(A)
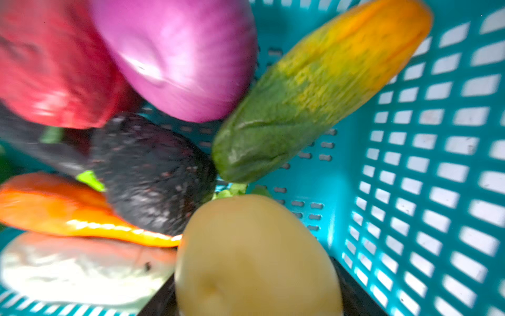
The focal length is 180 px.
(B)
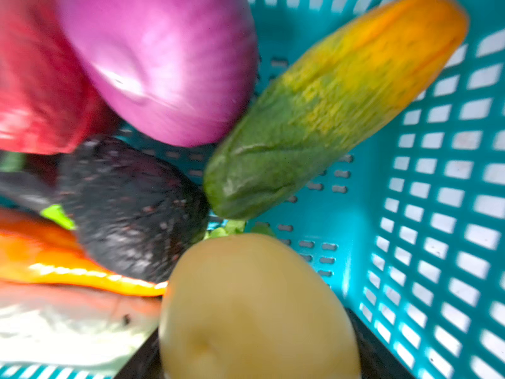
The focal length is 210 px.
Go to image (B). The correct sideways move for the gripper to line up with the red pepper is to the left.
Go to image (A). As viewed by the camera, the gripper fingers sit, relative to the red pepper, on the right.
